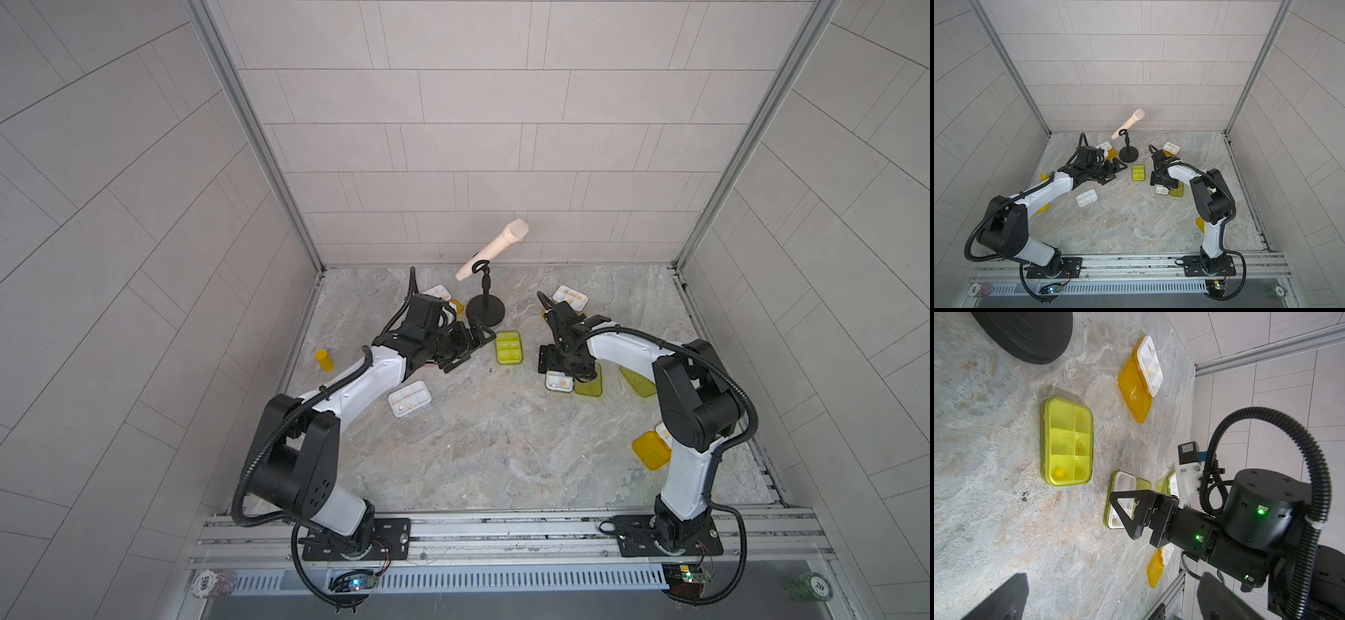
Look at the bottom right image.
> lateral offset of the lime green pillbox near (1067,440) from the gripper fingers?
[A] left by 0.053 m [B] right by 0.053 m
[A]
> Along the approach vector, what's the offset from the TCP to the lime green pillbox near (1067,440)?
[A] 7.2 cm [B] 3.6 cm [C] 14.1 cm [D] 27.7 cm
[C]
